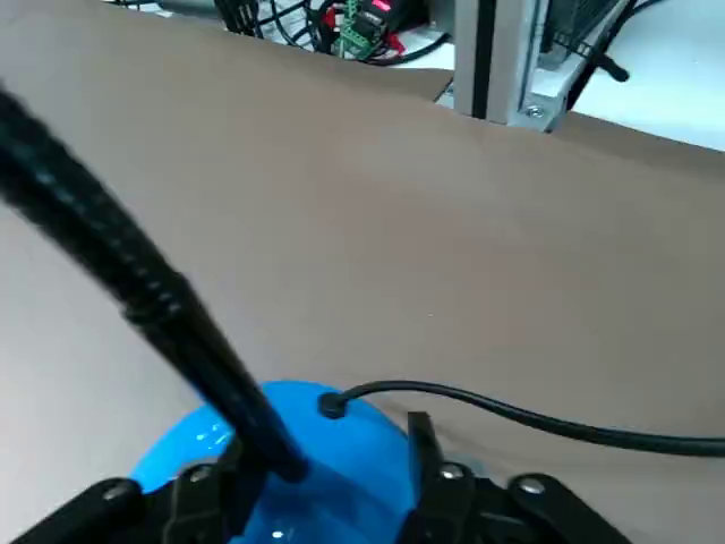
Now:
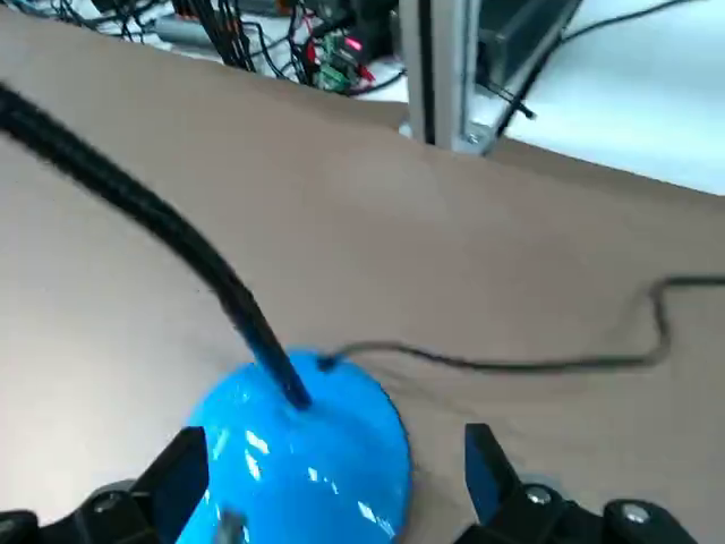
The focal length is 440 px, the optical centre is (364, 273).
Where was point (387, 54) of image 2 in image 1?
[421, 23]
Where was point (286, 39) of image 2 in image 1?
[300, 5]
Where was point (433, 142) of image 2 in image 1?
[483, 115]
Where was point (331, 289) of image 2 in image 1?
[344, 299]
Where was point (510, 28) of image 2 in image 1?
out of view
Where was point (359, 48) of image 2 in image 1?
[388, 9]
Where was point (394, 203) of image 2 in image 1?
[432, 189]
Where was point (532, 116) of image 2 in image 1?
[623, 75]
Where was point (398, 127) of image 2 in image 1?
[437, 98]
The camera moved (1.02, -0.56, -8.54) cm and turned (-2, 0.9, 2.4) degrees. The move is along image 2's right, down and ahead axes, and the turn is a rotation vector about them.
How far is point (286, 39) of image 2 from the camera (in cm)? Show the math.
In image 1: (300, 5)
Lens distortion: small
Corrected for the turn = (300, 5) rotated by (2, -0.9, -2.4) degrees = (280, -14)
Parallax in y = -14 - 39 = -53 px
Pixels from centre = -14 - 273 = -287 px
Depth = (focal length · move down - pixels from centre · move ahead) / parallax = (440 · (-0.56) - (-287) · (-8.54)) / (-53) = (-246.4 - 2450.98) / (-53) = -2697.38 / (-53) = 50.9 cm
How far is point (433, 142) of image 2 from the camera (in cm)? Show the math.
In image 1: (483, 115)
Lens distortion: small
Corrected for the turn = (483, 115) rotated by (2, -0.9, -2.4) degrees = (470, 93)
Parallax in y = 93 - 142 = -49 px
Pixels from centre = 93 - 273 = -180 px
Depth = (focal length · move down - pixels from centre · move ahead) / parallax = (440 · (-0.56) - (-180) · (-8.54)) / (-49) = (-246.4 - 1537.2) / (-49) = -1783.6 / (-49) = 36.4 cm
